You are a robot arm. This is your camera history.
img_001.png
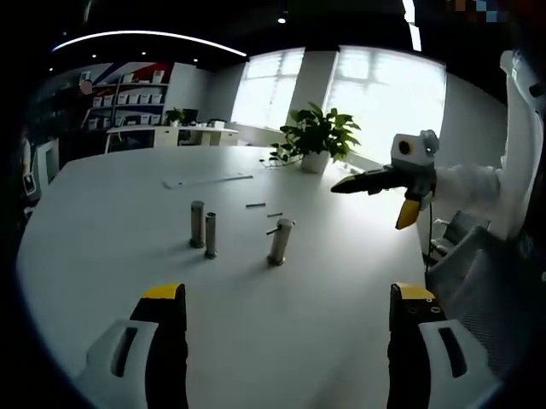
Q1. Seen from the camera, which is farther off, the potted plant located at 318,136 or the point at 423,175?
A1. the potted plant located at 318,136

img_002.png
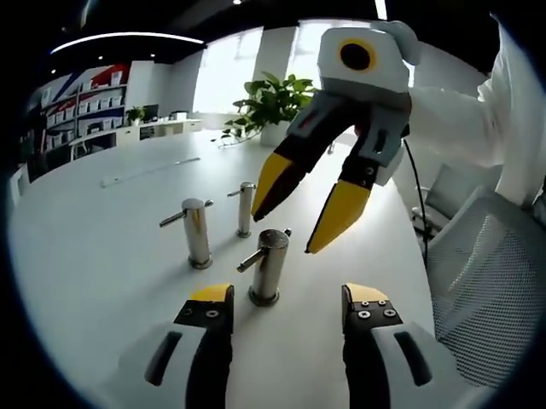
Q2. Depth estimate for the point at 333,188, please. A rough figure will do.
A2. around 104 mm

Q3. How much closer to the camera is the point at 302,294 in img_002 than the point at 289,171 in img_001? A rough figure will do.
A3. 642 mm

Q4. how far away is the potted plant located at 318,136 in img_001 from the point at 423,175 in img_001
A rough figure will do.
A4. around 657 mm

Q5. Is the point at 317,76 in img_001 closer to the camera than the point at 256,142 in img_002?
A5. nope

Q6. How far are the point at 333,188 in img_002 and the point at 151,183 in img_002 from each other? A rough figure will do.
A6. around 342 mm

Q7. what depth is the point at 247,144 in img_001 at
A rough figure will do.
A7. around 3717 mm

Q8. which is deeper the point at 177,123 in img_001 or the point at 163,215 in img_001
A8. the point at 177,123 in img_001

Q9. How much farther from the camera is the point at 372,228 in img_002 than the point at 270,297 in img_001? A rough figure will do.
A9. 91 mm

